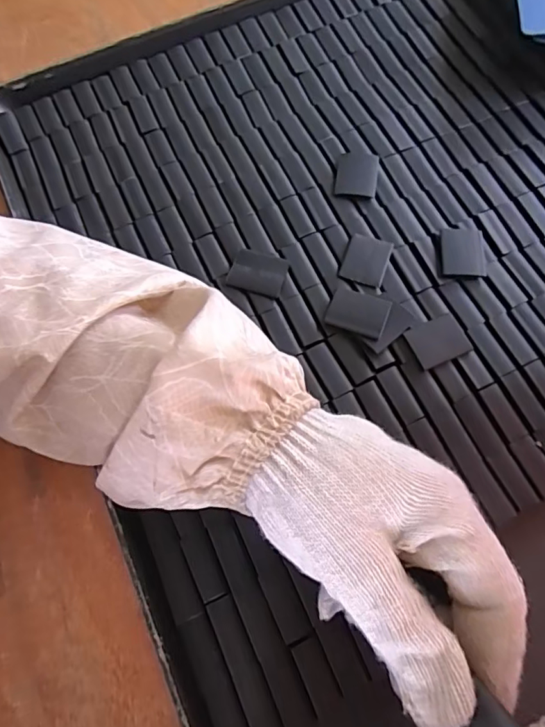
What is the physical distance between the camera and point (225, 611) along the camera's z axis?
0.806ft

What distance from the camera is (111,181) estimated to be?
334 millimetres

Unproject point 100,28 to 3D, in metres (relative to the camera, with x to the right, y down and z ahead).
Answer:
(-0.141, -0.275, 0.405)

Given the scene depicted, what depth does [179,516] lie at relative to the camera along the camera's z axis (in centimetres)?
25.9

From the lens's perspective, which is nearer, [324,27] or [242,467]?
[242,467]

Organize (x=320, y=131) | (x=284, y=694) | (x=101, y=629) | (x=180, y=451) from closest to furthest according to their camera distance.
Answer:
(x=180, y=451) < (x=284, y=694) < (x=101, y=629) < (x=320, y=131)

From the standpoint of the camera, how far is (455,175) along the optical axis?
32.3 cm

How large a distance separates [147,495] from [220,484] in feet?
0.110

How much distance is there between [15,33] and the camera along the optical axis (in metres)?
0.406

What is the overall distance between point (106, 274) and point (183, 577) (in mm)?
158

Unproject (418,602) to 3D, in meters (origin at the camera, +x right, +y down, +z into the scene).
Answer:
(0.051, 0.084, 0.174)

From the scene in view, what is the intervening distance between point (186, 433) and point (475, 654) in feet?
0.427

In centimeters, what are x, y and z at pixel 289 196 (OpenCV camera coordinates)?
(1.1, -11.0, 32.4)

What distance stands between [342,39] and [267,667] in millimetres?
412

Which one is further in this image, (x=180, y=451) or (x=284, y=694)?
(x=284, y=694)

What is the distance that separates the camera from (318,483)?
178 millimetres

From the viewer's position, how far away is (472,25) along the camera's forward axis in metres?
0.366

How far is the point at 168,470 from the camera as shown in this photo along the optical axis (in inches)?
7.39

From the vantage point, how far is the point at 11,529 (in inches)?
10.82

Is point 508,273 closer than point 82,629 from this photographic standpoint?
No

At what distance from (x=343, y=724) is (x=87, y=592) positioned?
14.4 cm

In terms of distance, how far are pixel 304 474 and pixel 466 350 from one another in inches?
5.90

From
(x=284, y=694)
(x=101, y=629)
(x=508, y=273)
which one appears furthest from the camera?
(x=508, y=273)
